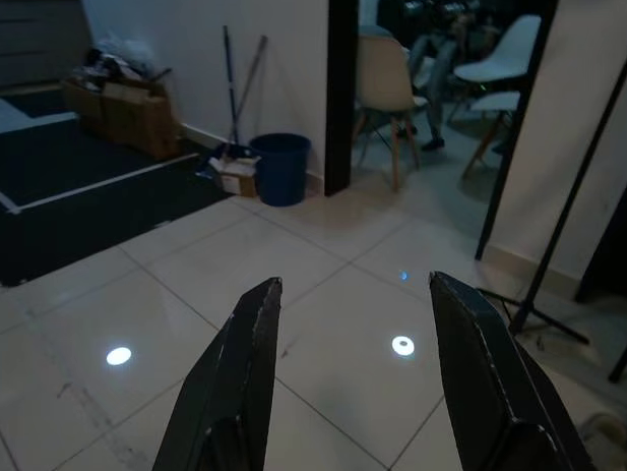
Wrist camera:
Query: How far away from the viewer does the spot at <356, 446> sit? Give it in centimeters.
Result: 101.3 cm
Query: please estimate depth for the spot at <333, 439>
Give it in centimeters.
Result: 102.4 cm
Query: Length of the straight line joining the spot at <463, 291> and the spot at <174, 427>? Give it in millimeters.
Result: 67 mm
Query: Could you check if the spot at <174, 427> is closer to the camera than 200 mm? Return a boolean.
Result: true
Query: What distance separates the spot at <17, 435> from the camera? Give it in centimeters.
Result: 104.6 cm
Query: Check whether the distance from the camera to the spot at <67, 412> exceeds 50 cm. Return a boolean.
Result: true
